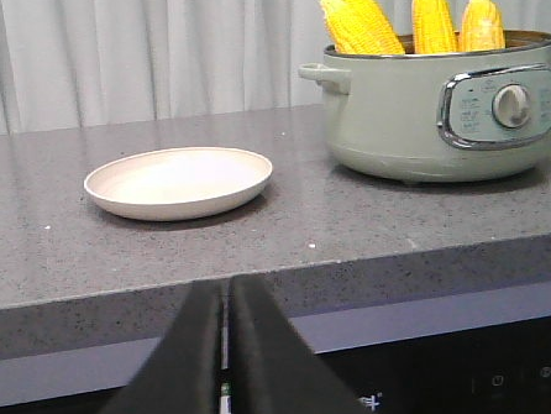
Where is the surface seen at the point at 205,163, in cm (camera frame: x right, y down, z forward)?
(-8.0, -5.0, 70.1)

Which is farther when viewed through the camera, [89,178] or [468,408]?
[89,178]

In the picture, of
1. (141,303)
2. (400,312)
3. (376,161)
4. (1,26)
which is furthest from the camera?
(1,26)

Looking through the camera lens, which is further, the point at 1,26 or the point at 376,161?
the point at 1,26

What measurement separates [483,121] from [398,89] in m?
0.08

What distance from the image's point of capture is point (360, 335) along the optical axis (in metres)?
0.53

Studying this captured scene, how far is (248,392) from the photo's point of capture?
0.09 meters

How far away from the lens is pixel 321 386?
8.1 centimetres

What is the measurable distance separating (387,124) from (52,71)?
2.063 feet

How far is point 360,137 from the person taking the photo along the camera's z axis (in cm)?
62.5

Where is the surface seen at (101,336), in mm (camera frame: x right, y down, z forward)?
(-131, 98, 461)

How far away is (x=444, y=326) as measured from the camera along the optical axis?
54.3 cm

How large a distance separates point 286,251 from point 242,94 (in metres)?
0.62

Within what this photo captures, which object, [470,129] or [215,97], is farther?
[215,97]

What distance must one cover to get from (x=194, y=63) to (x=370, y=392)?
0.67 m

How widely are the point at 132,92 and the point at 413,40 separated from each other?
0.49 metres

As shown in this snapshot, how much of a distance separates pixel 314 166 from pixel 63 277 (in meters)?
0.34

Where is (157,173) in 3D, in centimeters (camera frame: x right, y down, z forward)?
(-13.3, -3.7, 68.2)

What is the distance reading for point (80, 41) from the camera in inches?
38.98

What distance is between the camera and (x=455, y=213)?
0.56 metres

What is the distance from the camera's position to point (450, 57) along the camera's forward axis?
566 millimetres

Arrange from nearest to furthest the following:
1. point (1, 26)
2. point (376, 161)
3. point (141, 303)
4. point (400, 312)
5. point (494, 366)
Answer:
1. point (141, 303)
2. point (400, 312)
3. point (494, 366)
4. point (376, 161)
5. point (1, 26)

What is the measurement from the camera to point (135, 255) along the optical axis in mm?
508
